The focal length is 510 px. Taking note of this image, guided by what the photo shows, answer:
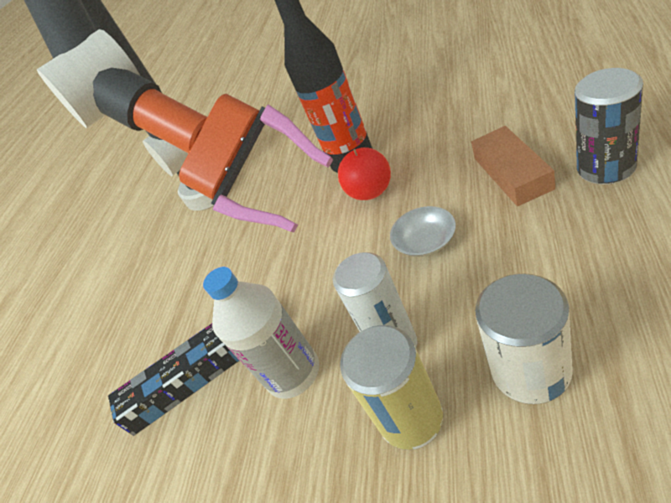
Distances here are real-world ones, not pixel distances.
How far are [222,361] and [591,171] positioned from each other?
1.645 ft

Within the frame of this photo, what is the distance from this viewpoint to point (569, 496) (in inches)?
16.45

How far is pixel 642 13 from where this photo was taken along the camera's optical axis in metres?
0.830

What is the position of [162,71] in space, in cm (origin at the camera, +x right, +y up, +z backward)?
(-49.0, 50.9, -144.5)

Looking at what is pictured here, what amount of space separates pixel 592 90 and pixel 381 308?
1.102 feet

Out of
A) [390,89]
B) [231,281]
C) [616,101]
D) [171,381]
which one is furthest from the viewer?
[390,89]

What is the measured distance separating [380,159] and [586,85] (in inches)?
10.55

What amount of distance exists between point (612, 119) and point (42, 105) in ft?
5.475

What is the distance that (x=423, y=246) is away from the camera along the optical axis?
65.2 centimetres

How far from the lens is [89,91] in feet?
1.724

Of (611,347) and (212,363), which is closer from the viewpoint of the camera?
(611,347)

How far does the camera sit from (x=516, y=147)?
67.4 centimetres

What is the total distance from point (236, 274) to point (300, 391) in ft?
0.787

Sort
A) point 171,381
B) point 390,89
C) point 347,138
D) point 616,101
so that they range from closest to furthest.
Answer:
point 616,101, point 171,381, point 347,138, point 390,89

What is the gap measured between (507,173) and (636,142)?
5.65 inches

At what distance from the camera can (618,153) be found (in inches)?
22.92

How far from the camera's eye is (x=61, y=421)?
0.674m

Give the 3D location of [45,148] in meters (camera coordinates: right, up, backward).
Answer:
(-0.772, 0.274, -1.360)

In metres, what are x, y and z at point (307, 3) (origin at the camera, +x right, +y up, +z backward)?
(-0.077, 0.681, -1.403)

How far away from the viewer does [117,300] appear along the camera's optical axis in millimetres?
807

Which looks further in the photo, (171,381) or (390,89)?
(390,89)

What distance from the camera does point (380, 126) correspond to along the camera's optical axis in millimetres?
877
